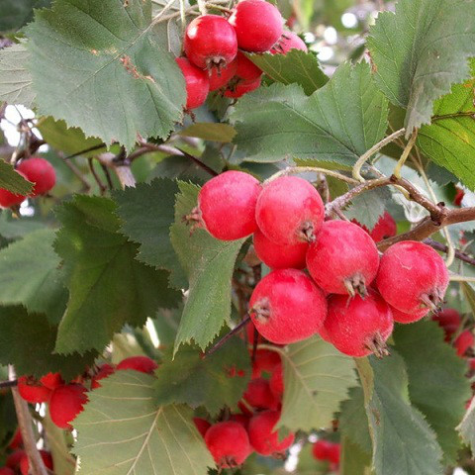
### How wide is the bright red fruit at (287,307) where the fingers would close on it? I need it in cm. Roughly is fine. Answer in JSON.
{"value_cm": 2}

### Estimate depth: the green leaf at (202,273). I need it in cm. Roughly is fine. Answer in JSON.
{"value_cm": 26}

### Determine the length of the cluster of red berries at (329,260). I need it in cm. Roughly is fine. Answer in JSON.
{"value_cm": 6}

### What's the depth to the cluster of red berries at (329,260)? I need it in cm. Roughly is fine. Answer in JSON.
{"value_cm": 22}

